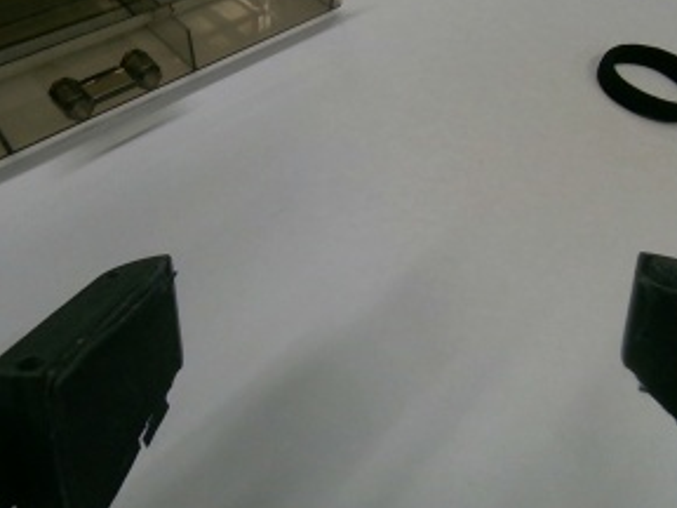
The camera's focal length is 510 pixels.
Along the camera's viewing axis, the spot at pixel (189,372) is 5.5 in out.
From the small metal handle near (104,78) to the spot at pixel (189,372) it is 4.0 in.
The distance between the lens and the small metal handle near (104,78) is 6.7 in.
